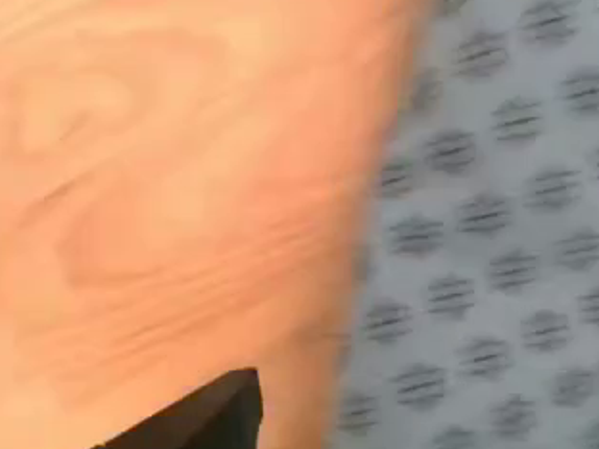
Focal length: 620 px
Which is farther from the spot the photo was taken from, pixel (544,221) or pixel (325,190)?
pixel (325,190)
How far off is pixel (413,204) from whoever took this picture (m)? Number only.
0.141
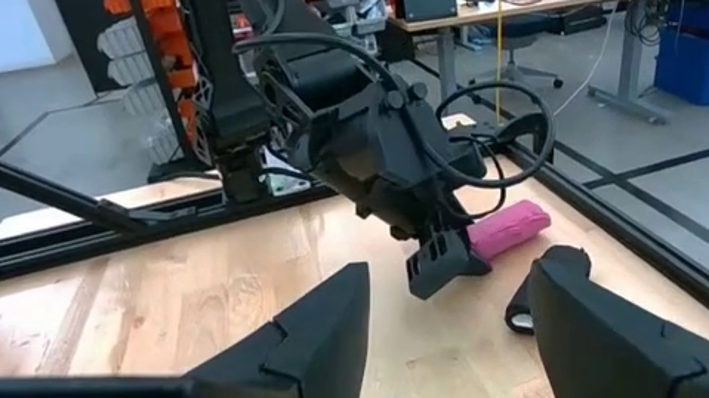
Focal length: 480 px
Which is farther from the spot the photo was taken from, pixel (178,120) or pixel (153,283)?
pixel (178,120)
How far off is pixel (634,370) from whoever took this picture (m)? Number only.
0.062
